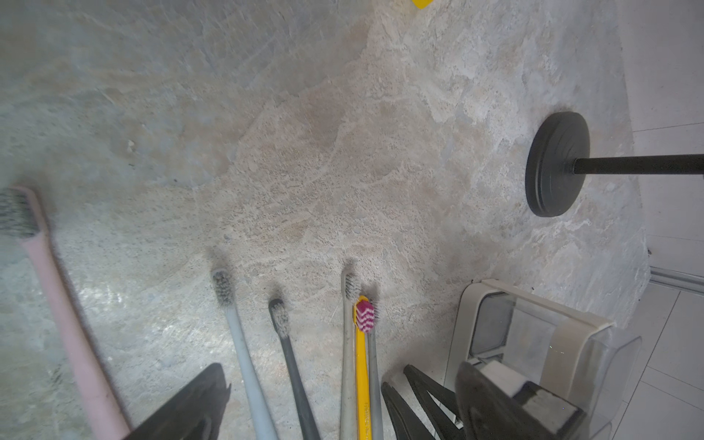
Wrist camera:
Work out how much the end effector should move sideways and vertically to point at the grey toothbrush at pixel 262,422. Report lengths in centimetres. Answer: 5.7 to the left, then 10.6 down
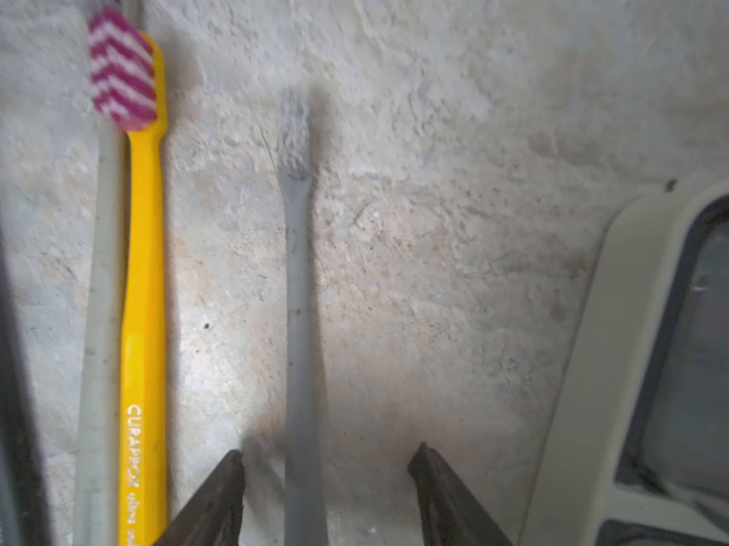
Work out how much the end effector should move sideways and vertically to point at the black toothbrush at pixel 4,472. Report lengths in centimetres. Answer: 10.2 to the left, then 0.2 down
